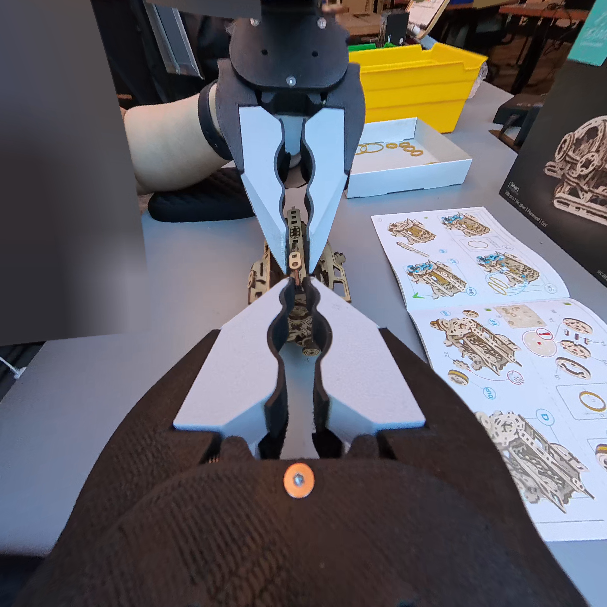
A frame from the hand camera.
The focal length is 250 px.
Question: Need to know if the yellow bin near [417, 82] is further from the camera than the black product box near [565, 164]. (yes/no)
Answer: Yes

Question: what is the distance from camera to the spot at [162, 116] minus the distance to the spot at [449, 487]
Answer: 227mm

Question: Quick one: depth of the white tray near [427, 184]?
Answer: 352mm

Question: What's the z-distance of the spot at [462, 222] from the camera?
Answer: 302mm

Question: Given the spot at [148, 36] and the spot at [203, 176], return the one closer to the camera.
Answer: The spot at [203, 176]

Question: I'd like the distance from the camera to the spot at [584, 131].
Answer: 228mm

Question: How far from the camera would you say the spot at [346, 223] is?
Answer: 320mm

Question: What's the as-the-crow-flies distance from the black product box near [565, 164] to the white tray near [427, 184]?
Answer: 136mm

